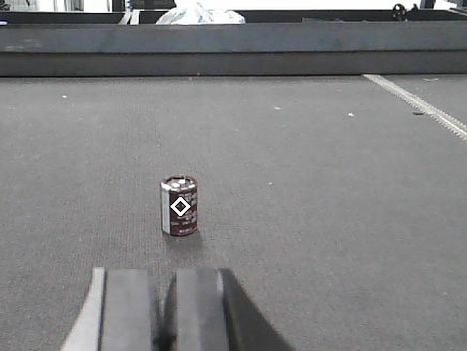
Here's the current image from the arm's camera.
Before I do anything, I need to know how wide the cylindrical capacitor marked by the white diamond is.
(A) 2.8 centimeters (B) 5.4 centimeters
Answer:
(A) 2.8 centimeters
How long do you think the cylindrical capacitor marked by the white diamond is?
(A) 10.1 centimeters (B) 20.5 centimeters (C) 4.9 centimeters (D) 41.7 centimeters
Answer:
(C) 4.9 centimeters
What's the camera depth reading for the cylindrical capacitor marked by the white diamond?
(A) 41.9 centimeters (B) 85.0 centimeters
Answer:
(A) 41.9 centimeters
